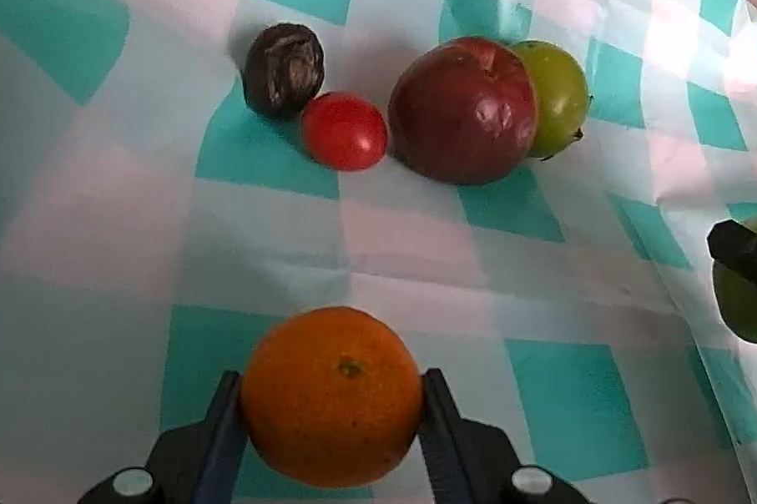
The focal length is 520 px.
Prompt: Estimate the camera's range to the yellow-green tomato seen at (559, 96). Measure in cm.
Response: The camera is 22.9 centimeters from the yellow-green tomato seen at (559, 96).

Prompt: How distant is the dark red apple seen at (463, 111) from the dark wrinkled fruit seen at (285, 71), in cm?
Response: About 7.5 centimeters apart.

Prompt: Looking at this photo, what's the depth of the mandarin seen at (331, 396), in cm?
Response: 10.1 centimeters from the camera.

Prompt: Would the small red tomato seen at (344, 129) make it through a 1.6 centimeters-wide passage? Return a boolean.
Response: False

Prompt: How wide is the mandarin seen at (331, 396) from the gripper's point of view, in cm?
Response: Something like 3.9 centimeters.

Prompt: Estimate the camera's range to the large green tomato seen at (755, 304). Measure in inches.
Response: Approximately 6.2 inches.

